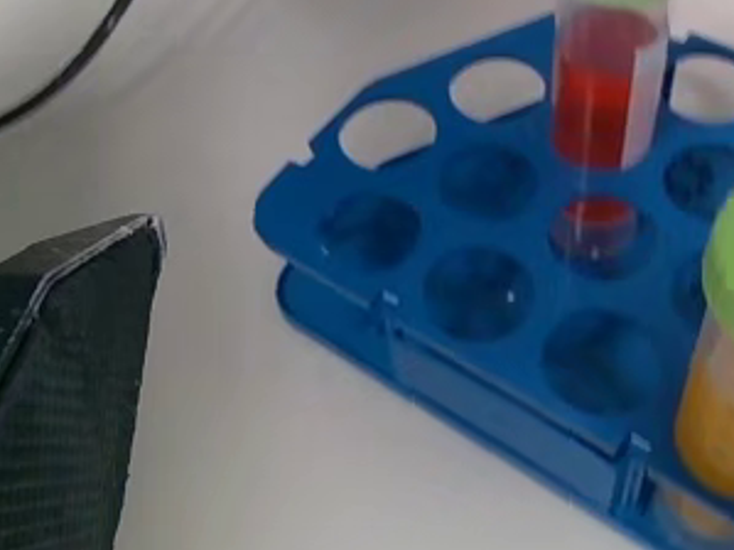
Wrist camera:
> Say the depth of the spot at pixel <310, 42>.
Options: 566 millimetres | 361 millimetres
361 millimetres
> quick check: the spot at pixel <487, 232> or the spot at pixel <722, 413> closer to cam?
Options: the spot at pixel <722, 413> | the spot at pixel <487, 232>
the spot at pixel <722, 413>
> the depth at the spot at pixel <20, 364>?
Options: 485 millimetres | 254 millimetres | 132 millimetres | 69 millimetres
69 millimetres
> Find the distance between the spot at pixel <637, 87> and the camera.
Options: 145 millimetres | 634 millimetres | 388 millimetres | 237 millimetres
237 millimetres
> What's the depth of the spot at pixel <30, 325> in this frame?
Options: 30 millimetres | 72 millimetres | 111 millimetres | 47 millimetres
72 millimetres
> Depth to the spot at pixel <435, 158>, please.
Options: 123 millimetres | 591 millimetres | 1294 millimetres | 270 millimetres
270 millimetres
